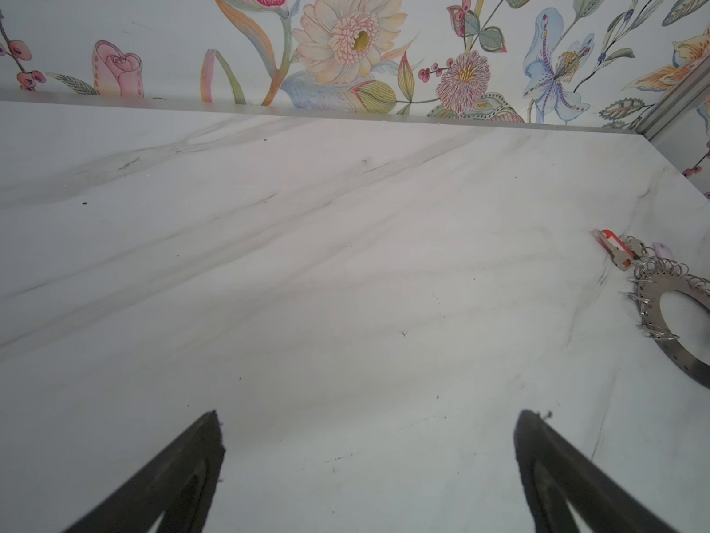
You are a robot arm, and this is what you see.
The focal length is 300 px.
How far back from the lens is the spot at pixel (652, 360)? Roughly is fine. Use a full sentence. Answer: The spot at pixel (652, 360) lies at roughly 29 centimetres from the camera.
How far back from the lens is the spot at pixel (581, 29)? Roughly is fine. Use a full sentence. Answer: The spot at pixel (581, 29) lies at roughly 43 centimetres from the camera.
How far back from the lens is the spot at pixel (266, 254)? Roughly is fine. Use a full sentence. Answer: The spot at pixel (266, 254) lies at roughly 27 centimetres from the camera.
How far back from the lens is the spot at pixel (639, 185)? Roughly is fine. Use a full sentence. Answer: The spot at pixel (639, 185) lies at roughly 46 centimetres from the camera.
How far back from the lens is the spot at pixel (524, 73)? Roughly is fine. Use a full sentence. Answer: The spot at pixel (524, 73) lies at roughly 47 centimetres from the camera.
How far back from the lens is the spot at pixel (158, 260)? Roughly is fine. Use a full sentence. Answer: The spot at pixel (158, 260) lies at roughly 25 centimetres from the camera.
